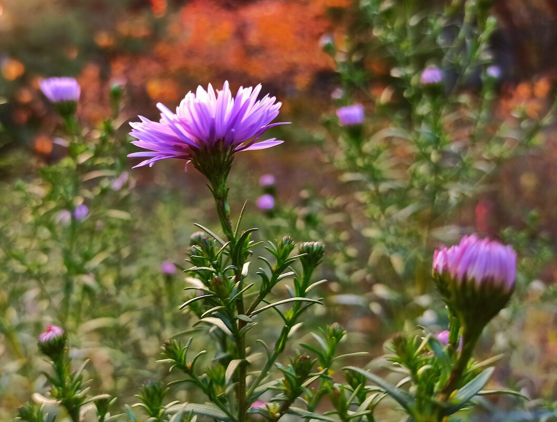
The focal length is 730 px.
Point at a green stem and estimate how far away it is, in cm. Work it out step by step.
Position in the image: (460, 363)
Endpoints: (443, 401), (475, 330)
Span in pixels = sqrt((475 - 443)^2 + (401 - 330)^2) = 78 px
True span ≈ 1.5 cm
Distance = focal length * true span / span in pixels = 730 * 1.5 / 78 = 14.0 cm
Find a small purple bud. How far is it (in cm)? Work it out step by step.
Position in the image: (60, 89)
Endpoints: (39, 85), (80, 91)
Span in pixels = sqrt((80 - 39)^2 + (91 - 85)^2) = 41 px
True span ≈ 1.6 cm
Distance = focal length * true span / span in pixels = 730 * 1.6 / 41 = 28.5 cm
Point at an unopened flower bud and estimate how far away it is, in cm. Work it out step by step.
Position in the image: (475, 278)
Endpoints: (475, 331), (476, 236)
Span in pixels = sqrt((476 - 475)^2 + (331 - 236)^2) = 95 px
True span ≈ 1.8 cm
Distance = focal length * true span / span in pixels = 730 * 1.8 / 95 = 13.8 cm
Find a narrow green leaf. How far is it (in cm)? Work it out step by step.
Position in the image: (389, 389)
Endpoints: (346, 366), (413, 405)
Span in pixels = sqrt((413 - 346)^2 + (405 - 366)^2) = 78 px
True span ≈ 1.5 cm
Distance = focal length * true span / span in pixels = 730 * 1.5 / 78 = 14.0 cm
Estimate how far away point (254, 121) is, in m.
0.156
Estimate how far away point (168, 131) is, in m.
0.153
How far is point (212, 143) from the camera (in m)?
0.157
